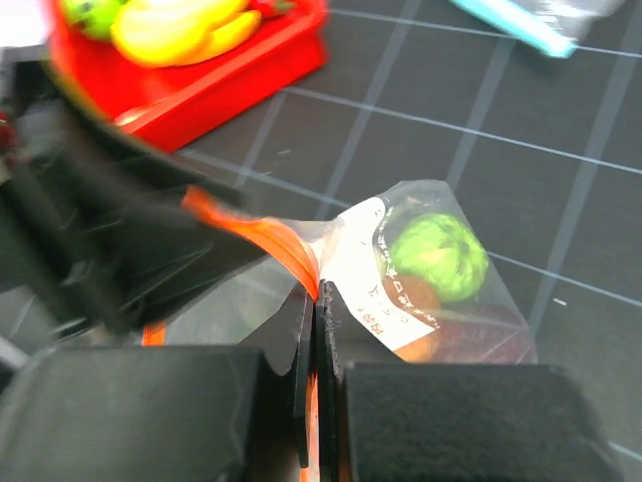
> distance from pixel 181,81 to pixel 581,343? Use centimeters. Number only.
50.8
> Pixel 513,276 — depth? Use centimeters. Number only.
33.6
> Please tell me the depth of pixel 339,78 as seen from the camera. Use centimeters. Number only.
42.9
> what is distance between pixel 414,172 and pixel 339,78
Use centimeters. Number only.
14.0
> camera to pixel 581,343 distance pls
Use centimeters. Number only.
31.1
